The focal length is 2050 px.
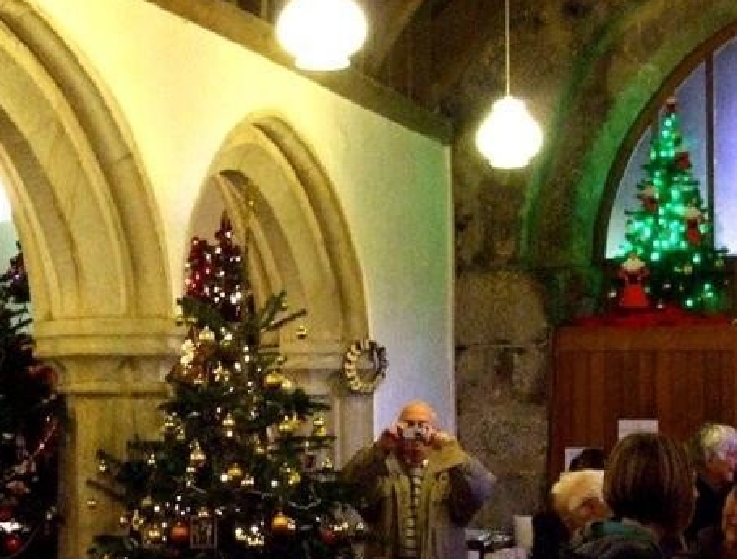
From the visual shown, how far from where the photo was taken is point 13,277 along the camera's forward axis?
8240mm

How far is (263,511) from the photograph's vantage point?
23.1ft

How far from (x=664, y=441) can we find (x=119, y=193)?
3.81 meters

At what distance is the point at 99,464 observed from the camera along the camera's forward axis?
758 cm

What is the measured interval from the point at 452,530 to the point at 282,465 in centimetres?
111

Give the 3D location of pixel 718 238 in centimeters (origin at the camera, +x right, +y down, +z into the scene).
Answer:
(212, -24, 1251)

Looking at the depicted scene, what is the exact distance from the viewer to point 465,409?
1252 centimetres

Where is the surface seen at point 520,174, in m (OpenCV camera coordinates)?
(0.92, -0.63, 12.45)

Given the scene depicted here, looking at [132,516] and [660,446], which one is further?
[132,516]

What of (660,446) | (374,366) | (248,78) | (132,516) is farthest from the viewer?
(374,366)

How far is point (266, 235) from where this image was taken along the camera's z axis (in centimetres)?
1044

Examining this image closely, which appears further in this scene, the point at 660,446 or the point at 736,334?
the point at 736,334

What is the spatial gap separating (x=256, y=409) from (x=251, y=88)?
223cm

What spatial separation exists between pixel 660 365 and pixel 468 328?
3.87 feet

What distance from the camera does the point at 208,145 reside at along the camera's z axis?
334 inches

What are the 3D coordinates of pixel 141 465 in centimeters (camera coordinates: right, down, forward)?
(-80, 65, 715)

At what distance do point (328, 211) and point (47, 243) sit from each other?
2.74 meters

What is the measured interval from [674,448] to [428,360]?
7782 millimetres

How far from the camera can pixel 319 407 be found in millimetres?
7808

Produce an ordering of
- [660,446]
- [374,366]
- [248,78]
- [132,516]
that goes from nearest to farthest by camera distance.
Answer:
[660,446], [132,516], [248,78], [374,366]

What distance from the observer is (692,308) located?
12.3 metres

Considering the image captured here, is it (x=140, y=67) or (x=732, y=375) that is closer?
(x=140, y=67)

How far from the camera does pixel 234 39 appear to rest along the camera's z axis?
29.0ft
